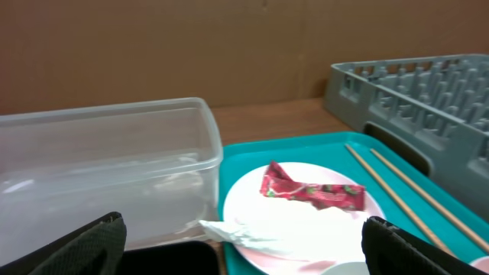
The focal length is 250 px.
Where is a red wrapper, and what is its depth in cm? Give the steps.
Position in the image: (341, 195)
Edge pixels: (264, 177), (364, 205)
Size in pixels = √((364 − 264)² + (205 − 177)²) = 104 px
True size ≈ 13.0 cm
Distance from the camera = focal length × true size ÷ size in pixels = 250 × 13.0 ÷ 104 = 31.2 cm
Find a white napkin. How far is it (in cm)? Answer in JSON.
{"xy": [294, 232], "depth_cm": 28.5}
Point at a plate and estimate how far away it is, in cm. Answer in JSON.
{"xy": [308, 173], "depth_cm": 36.3}
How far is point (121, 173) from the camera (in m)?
0.378
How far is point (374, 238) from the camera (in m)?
0.087
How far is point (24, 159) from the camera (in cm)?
35.9
